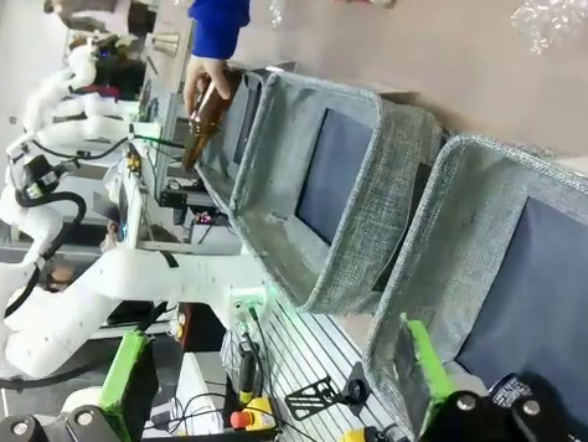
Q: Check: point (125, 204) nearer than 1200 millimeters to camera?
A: No
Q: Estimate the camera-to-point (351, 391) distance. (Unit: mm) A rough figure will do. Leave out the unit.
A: 729
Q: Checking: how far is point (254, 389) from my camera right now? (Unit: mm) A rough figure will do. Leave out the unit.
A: 1043
